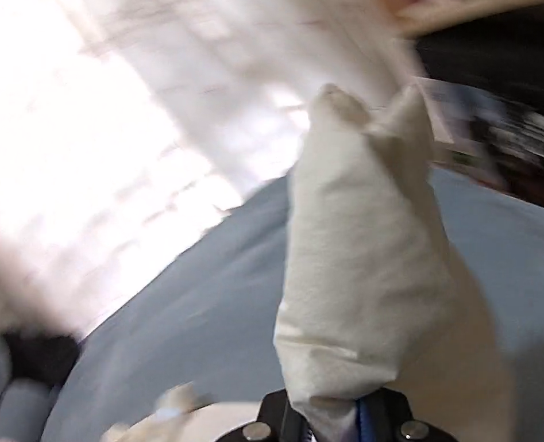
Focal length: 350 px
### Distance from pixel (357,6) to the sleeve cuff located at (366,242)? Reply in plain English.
The vector from the sleeve cuff located at (366,242) to pixel (357,6) has a length of 1157 millimeters.

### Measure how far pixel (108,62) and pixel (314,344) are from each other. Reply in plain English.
distance from pixel (108,62) to pixel (314,344) is roughly 1331 millimeters

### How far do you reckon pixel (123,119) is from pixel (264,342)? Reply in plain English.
Measured in 3D, the distance from pixel (123,119) to pixel (264,342) is 1023 millimeters.

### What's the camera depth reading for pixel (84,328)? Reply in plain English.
The camera is separated from pixel (84,328) by 1416 millimeters.

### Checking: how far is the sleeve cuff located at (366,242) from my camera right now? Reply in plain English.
The range from the camera to the sleeve cuff located at (366,242) is 90 millimeters.

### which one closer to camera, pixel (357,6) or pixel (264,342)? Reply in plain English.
Of pixel (357,6) and pixel (264,342), nearest the camera position is pixel (264,342).

